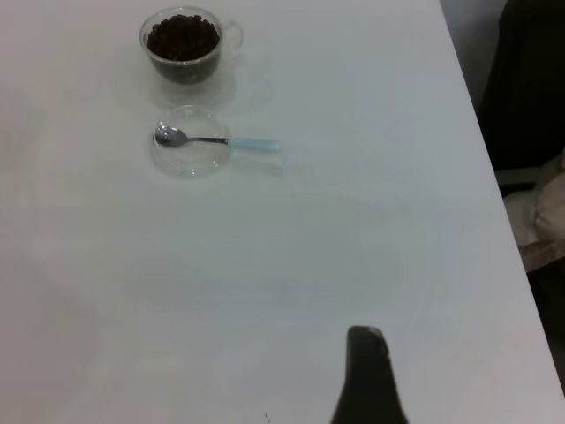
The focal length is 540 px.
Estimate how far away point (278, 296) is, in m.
0.488
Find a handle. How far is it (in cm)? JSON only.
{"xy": [263, 145], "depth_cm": 57.4}
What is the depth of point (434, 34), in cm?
67.0
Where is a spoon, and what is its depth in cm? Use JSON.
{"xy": [168, 136], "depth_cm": 57.4}
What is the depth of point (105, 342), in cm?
46.2
